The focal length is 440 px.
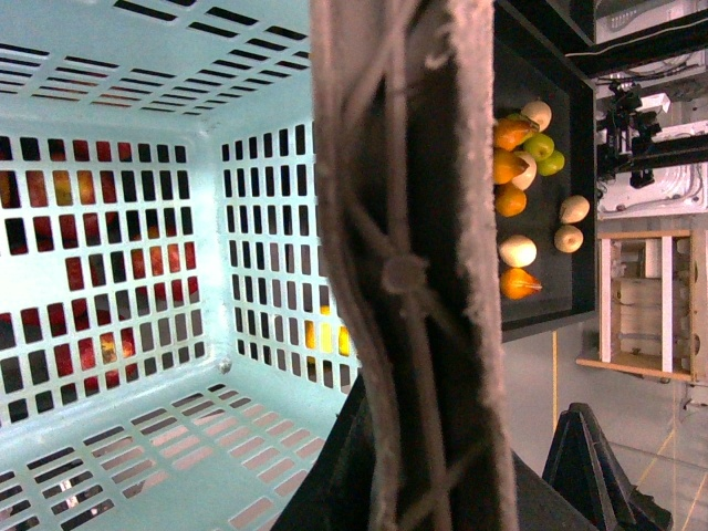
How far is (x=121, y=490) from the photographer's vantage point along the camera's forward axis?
0.794ft

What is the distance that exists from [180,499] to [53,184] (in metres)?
0.197

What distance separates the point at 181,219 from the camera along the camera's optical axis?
1.065 feet

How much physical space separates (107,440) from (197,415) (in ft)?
0.184

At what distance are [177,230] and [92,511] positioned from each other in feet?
0.597

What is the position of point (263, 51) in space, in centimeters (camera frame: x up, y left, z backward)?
(10.6, 4.3, -21.2)

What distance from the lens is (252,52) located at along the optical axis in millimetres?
211

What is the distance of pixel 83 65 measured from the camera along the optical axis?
20.3 centimetres

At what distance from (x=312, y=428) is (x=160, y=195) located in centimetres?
19.4

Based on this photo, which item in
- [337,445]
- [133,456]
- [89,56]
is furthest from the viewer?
[133,456]

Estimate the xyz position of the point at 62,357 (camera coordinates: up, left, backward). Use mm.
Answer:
(-55, 185, -279)

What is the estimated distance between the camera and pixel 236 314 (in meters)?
0.348

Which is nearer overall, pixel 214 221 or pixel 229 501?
pixel 229 501

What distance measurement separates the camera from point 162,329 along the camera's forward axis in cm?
32.4

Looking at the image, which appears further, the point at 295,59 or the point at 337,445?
the point at 295,59

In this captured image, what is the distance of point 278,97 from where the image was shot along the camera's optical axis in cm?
27.8

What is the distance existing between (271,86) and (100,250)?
15.2 centimetres

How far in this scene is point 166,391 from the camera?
32.4 cm

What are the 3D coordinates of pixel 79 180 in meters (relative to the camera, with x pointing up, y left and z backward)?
(0.056, 0.171, -0.272)

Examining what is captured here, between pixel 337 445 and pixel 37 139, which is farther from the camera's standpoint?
pixel 37 139

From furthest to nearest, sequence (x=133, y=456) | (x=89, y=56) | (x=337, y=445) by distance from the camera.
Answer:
(x=133, y=456), (x=89, y=56), (x=337, y=445)

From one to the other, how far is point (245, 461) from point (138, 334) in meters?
0.120

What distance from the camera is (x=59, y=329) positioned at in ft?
0.904
